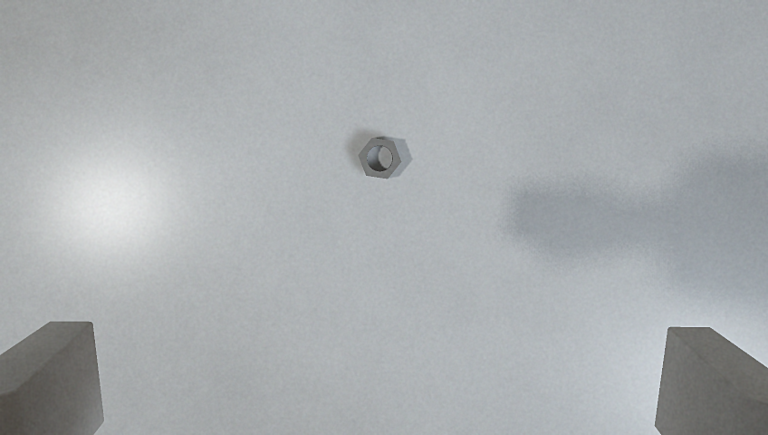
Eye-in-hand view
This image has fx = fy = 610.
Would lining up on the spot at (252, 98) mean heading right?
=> Nope
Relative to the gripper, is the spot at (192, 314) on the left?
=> Yep
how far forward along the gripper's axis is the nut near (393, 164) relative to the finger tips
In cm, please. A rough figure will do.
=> 16 centimeters.
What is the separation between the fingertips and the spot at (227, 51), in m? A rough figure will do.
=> Close to 0.20 meters.
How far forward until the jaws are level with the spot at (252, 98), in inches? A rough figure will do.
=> Still 7 inches.
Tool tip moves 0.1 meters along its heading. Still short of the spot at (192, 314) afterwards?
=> Yep
